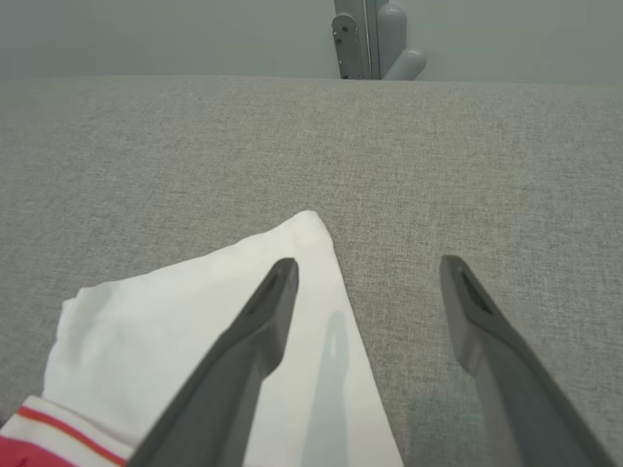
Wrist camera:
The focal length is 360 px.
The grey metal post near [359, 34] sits 497 mm from the camera.
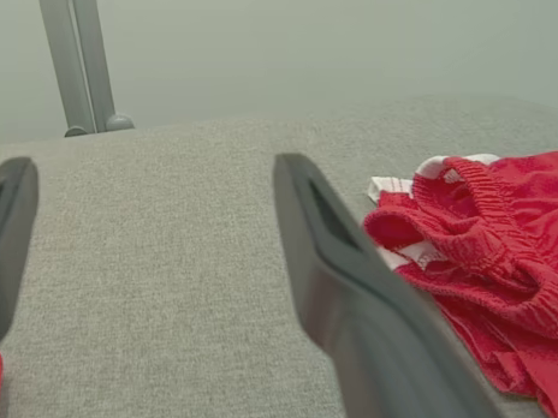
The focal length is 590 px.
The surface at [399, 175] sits 421 mm from the camera.
